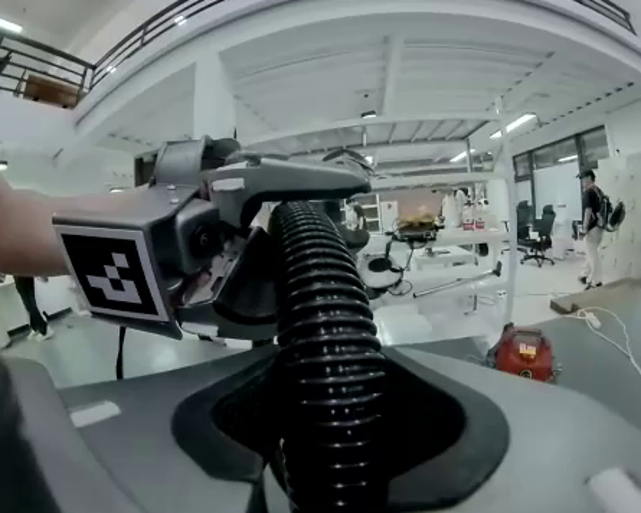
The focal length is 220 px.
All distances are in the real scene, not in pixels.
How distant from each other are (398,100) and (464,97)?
109.0cm

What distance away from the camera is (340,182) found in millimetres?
136

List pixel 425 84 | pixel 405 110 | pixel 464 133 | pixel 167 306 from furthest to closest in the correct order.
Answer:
1. pixel 405 110
2. pixel 425 84
3. pixel 464 133
4. pixel 167 306

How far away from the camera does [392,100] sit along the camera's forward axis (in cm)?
235.5

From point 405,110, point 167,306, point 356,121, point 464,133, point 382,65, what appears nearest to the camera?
point 167,306

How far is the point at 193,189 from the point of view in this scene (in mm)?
110

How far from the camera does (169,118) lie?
2370mm

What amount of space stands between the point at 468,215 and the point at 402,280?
0.702m

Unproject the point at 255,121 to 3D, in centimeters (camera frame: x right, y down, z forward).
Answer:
(-105.3, -208.8, 298.8)

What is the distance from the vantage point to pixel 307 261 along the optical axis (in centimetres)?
10.2

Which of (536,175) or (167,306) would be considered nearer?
(167,306)

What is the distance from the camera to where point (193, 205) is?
0.342 feet

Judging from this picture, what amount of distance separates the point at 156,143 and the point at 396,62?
388.3 centimetres

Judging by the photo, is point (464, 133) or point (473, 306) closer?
point (464, 133)

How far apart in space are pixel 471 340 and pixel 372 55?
9.303 ft

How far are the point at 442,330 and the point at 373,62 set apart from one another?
2.863 m

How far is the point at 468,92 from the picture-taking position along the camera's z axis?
227.5cm

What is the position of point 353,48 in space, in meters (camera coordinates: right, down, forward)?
(0.292, -2.076, 1.603)

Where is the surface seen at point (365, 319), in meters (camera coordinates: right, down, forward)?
(0.018, 0.026, 0.088)

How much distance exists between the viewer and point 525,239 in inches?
137.30

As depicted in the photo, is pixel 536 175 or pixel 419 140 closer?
pixel 419 140

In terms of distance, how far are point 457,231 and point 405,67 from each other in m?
2.079

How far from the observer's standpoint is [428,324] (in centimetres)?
184.7
